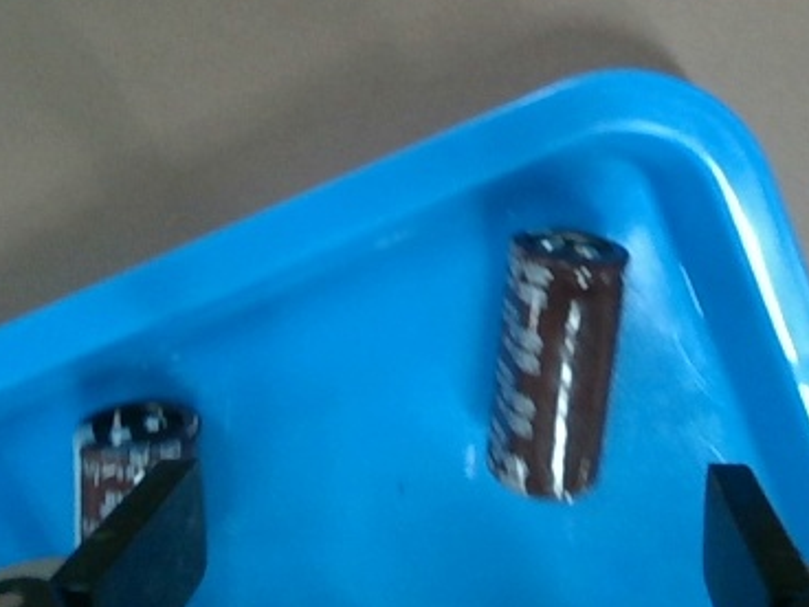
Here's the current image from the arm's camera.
- What's the actual width across the dark brown capacitor?
- About 2.7 cm.
- I'd like the real length of the dark brown capacitor, please.
- About 6.3 cm.
